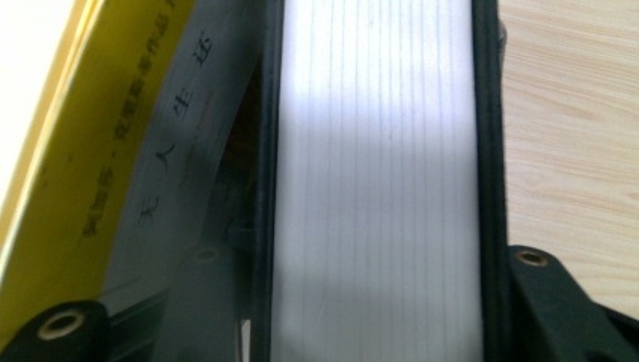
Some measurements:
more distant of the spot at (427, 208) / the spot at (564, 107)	spot at (564, 107)
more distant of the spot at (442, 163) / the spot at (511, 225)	spot at (511, 225)
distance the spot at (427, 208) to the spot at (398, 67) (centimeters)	2.8
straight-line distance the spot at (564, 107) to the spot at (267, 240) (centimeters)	29.4
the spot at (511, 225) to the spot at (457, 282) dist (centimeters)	23.2
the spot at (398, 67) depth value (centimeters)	6.4
